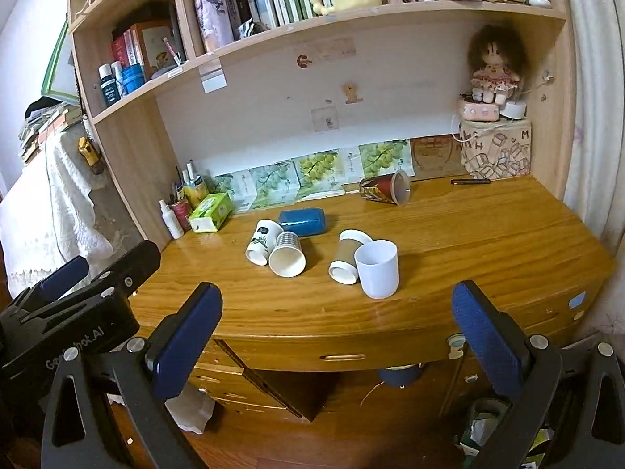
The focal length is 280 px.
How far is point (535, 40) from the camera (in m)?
0.454
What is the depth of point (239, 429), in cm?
79.0
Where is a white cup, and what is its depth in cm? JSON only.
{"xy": [376, 269], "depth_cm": 40.1}
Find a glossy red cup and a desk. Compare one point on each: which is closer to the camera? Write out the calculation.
Glossy red cup: at (385, 188), depth ≈ 64.4 cm
Desk: at (512, 246), depth ≈ 46.0 cm
Compare the depths: 46.0 < 64.4
Closer: desk
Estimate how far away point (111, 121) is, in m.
0.545
